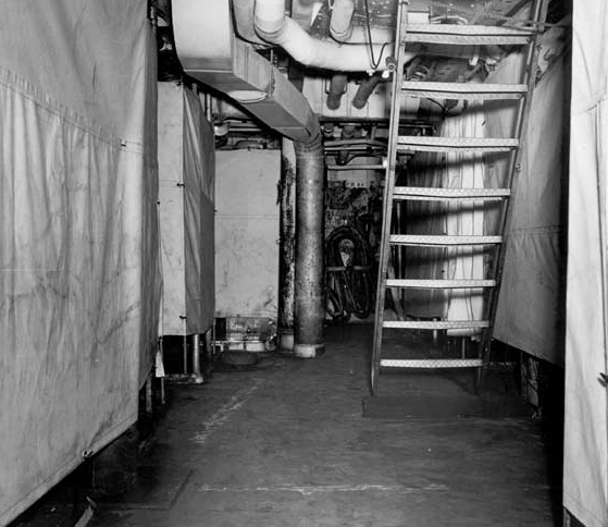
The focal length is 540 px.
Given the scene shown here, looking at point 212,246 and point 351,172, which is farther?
point 351,172

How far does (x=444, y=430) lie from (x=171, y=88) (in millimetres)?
3122

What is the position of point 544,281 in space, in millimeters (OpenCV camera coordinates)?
(1440, 108, 3228)

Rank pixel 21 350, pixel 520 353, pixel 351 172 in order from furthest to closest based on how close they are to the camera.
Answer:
pixel 351 172, pixel 520 353, pixel 21 350

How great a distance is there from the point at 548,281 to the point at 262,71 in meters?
2.21

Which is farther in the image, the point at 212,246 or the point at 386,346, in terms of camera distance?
the point at 386,346

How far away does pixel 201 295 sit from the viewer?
470 cm

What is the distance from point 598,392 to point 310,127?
3966 millimetres

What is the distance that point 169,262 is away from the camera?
4267 mm

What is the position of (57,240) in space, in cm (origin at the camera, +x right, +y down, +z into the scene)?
(-76, -7, 166)

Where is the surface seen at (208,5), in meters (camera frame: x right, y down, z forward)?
(-0.49, -1.31, 2.76)

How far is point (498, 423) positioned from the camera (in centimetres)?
344

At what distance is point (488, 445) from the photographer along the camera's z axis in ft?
9.99

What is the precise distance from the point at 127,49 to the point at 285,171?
3.80m

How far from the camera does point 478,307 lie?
4.24 m

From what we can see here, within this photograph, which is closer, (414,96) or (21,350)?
(21,350)

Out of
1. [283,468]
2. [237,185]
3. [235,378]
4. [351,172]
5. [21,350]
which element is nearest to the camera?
[21,350]

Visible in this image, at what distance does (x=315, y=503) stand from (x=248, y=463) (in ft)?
1.90

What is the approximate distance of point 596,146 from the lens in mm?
1463

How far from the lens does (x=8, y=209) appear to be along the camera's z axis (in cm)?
135

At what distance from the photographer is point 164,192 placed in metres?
4.18

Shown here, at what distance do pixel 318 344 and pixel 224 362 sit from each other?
3.52 feet

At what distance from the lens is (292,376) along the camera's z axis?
4.94 meters
